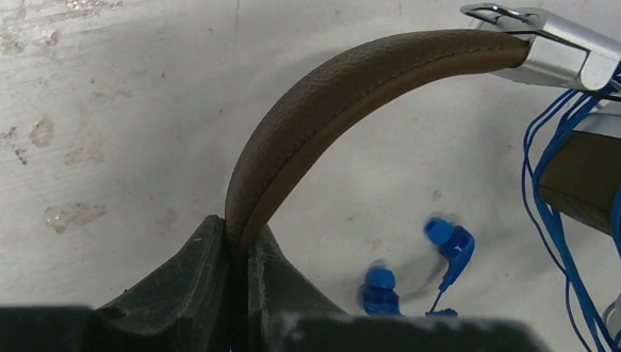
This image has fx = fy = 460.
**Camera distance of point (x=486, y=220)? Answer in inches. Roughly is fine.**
From the lens, point (x=486, y=220) is about 9 in away.

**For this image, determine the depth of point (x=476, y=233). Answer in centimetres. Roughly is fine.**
The camera is separated from point (x=476, y=233) by 24 cm.

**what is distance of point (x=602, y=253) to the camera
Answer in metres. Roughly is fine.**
The camera sees point (x=602, y=253) at a depth of 0.28 m.

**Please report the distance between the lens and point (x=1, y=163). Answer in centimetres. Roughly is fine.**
Looking through the camera, point (x=1, y=163) is about 15 cm away.

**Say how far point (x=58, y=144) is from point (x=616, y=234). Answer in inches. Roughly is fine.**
The real-world distance between point (x=58, y=144) and point (x=616, y=234) is approximately 7 in.

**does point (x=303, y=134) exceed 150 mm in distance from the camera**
No.

